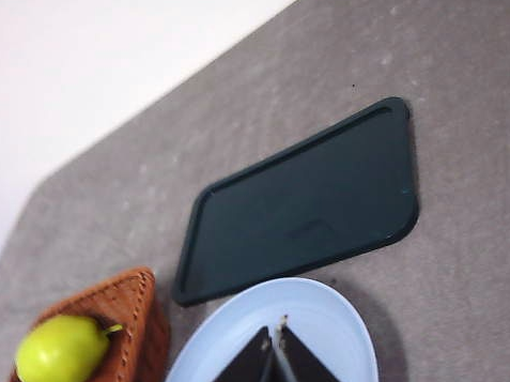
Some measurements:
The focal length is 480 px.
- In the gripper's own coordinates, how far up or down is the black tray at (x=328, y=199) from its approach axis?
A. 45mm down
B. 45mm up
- A.
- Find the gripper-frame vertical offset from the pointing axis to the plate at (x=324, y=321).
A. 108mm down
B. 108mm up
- A.
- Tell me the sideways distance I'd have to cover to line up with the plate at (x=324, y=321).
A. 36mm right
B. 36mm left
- A.
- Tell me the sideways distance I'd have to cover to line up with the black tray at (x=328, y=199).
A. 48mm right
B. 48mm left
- A.
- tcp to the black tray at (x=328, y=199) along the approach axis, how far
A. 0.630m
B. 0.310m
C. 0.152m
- B.
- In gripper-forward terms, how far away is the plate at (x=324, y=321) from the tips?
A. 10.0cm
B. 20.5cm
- B.
